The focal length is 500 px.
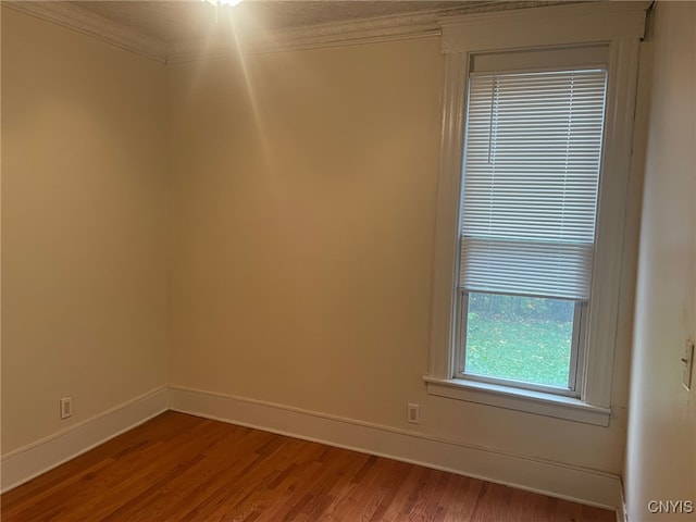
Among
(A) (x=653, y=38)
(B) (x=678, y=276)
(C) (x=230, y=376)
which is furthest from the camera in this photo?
(C) (x=230, y=376)

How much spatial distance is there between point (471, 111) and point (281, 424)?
2265 millimetres

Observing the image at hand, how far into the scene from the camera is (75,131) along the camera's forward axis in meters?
2.80

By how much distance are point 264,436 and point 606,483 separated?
6.51 feet

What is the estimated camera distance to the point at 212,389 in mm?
3504

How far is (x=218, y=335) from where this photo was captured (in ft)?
11.3

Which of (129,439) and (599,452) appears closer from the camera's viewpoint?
(599,452)

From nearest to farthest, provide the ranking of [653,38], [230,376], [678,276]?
[678,276], [653,38], [230,376]

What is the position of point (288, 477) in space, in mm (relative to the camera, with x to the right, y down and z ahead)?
(-328, 1201, 2768)

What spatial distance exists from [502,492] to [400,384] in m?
0.78

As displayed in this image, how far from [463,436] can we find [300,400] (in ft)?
3.44

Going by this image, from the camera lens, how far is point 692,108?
4.36 feet

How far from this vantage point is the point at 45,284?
269 cm

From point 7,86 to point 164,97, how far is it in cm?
110

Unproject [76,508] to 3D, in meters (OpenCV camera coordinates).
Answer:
(-1.32, 1.20, 2.44)

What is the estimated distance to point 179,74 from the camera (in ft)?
11.0

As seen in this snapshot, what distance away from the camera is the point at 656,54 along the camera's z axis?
2184mm

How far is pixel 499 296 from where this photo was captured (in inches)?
108

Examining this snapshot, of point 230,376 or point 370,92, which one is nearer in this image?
point 370,92

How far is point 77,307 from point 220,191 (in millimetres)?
1107

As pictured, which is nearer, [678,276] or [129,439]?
[678,276]

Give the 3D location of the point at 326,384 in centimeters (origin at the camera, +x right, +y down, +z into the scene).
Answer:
(-13, 78, 316)

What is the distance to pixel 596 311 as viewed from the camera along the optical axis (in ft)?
8.21
